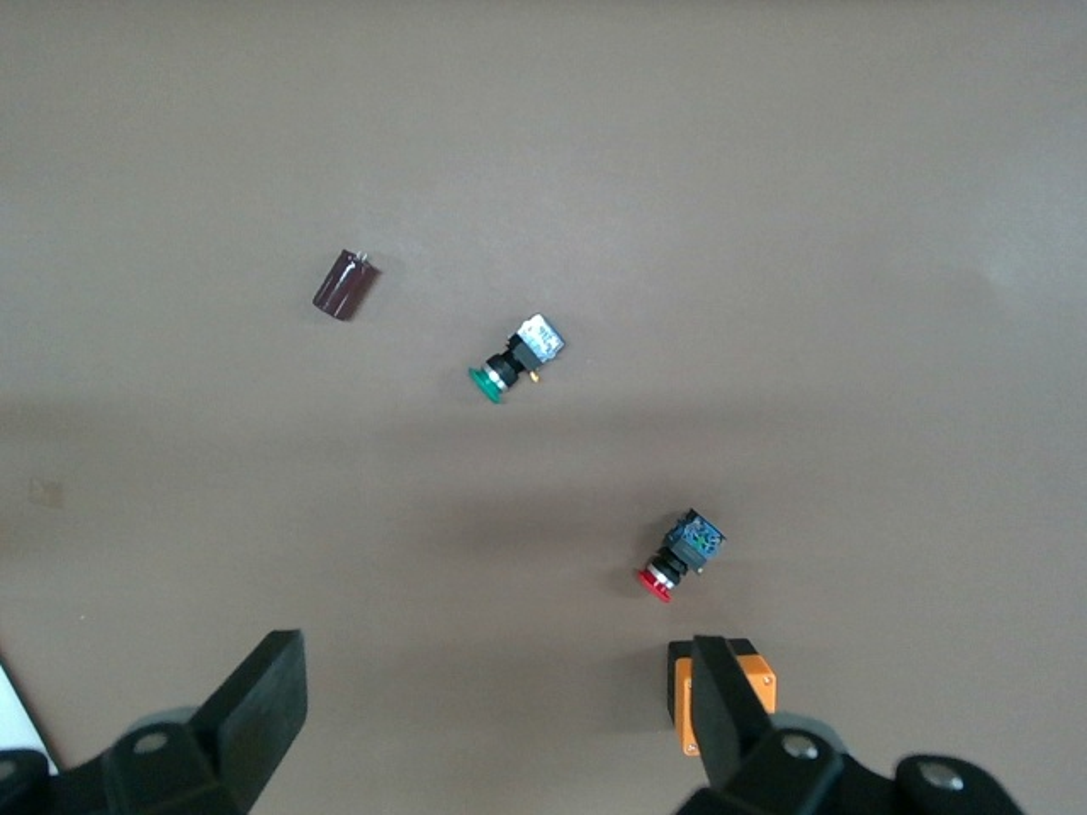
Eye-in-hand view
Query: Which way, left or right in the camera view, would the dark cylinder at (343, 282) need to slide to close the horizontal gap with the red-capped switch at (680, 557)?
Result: right
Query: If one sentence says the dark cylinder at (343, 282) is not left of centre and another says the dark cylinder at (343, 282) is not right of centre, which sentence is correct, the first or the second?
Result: the second
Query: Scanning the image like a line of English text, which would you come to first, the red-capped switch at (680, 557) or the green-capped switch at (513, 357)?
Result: the green-capped switch
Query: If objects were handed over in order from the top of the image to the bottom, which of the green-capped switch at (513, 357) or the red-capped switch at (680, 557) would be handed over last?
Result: the red-capped switch
